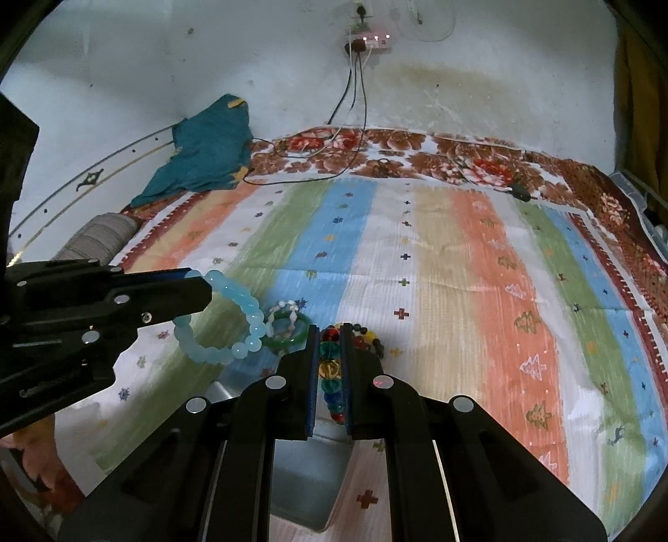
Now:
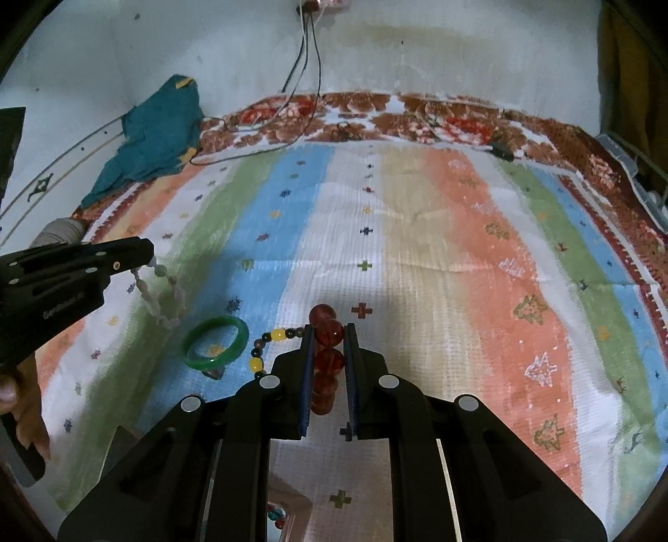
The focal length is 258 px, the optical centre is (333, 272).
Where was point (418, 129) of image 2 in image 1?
[449, 170]
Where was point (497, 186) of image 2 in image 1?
[512, 226]
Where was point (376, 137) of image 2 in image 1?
[412, 176]
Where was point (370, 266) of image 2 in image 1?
[408, 282]
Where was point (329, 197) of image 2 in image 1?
[375, 228]
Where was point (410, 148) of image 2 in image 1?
[441, 188]
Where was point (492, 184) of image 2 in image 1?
[507, 223]
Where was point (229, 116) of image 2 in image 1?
[278, 141]
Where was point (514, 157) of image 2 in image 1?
[531, 198]
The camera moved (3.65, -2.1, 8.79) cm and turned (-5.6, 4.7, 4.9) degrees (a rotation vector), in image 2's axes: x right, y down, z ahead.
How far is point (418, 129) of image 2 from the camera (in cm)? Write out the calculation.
Match in image 1: (449, 170)
Lens distortion: too large to triangulate
Depth ≈ 58.5 cm
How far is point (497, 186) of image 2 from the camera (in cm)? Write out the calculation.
Match in image 1: (512, 226)
Lens distortion: too large to triangulate
Depth ≈ 39.5 cm
